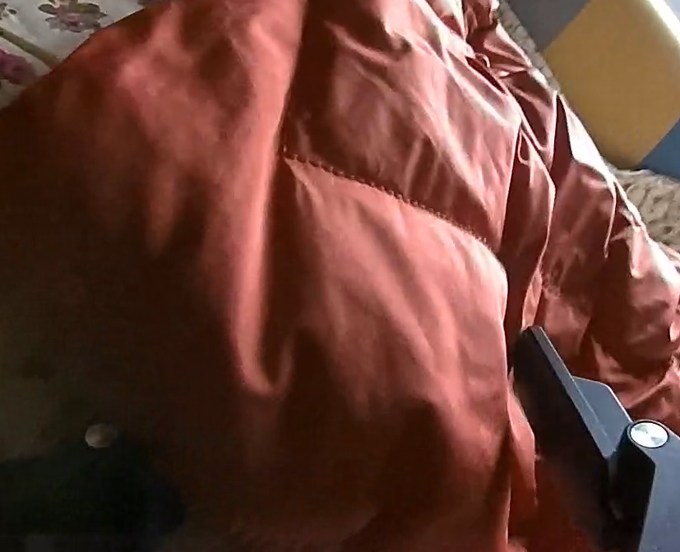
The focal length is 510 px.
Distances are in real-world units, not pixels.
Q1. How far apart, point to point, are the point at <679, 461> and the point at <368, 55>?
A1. approx. 11.1 cm

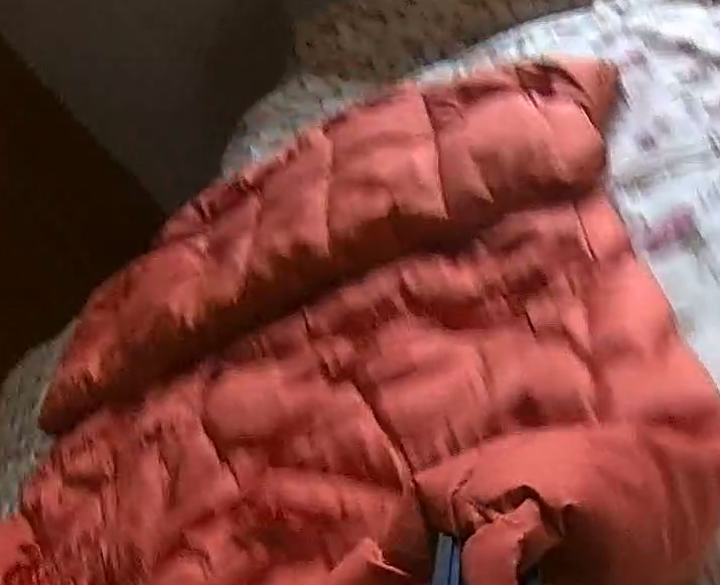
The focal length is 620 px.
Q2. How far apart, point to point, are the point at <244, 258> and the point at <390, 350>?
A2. approx. 16.0 cm

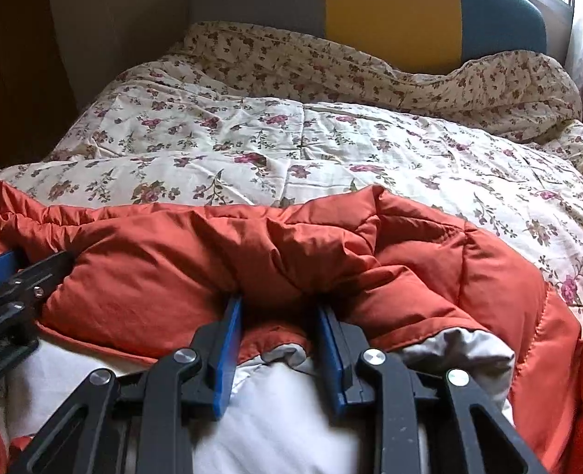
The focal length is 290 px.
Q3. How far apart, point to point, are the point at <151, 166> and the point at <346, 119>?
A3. approx. 26.5 cm

